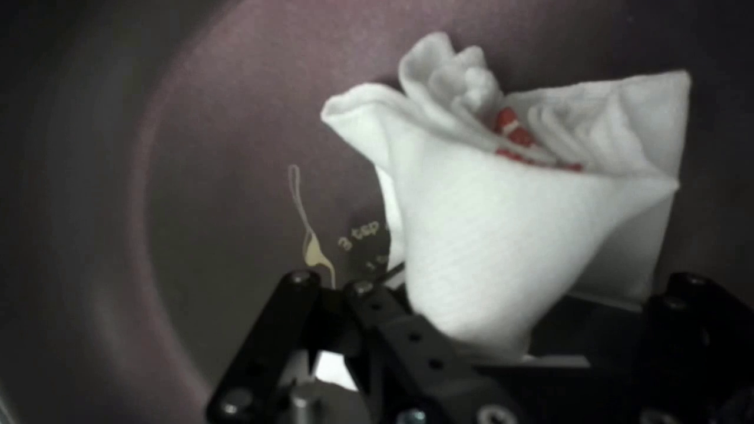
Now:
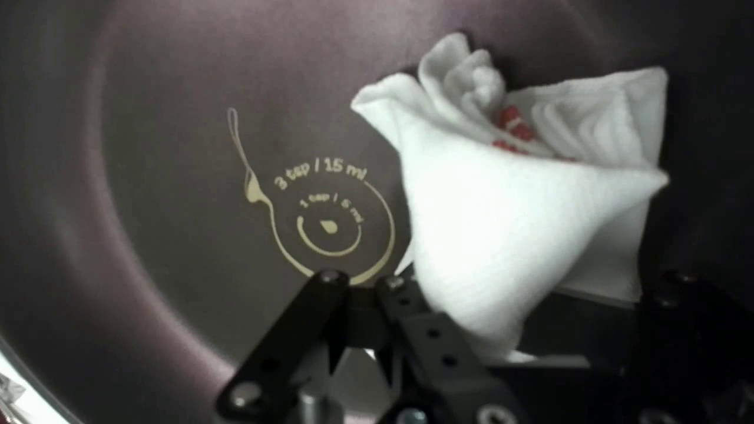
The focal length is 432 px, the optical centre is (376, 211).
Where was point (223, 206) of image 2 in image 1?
[278, 272]
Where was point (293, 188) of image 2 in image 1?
[358, 248]
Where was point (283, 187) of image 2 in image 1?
[347, 248]
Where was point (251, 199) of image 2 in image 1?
[310, 262]
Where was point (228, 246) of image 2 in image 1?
hidden
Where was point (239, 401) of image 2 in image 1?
on the gripper
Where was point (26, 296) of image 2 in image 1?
[54, 384]
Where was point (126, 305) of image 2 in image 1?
[162, 388]
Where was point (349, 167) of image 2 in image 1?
hidden
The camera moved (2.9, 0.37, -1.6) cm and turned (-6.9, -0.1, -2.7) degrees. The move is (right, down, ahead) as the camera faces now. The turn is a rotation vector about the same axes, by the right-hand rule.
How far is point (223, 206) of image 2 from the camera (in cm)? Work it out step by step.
Match in image 1: (278, 272)
Lens distortion: small
With the camera's turn undone = (278, 272) rotated by (6.9, 0.1, 2.7) degrees = (278, 215)
Shift in x = 278 - 223 = 55 px
Pixels from centre = 278 - 376 = -98 px
Depth = (focal length × move right - pixels from centre × move ahead) / shift = (432 × 2.9 - (-98) × (-1.6)) / 55 = (1252.8 - 156.8) / 55 = 1096 / 55 = 19.9 cm
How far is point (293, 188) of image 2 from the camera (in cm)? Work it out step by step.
Match in image 1: (358, 248)
Lens distortion: small
With the camera's turn undone = (358, 248) rotated by (6.9, 0.1, 2.7) degrees = (358, 195)
Shift in x = 358 - 293 = 65 px
Pixels from centre = 358 - 376 = -18 px
Depth = (focal length × move right - pixels from centre × move ahead) / shift = (432 × 2.9 - (-18) × (-1.6)) / 65 = (1252.8 - 28.8) / 65 = 1224 / 65 = 18.8 cm
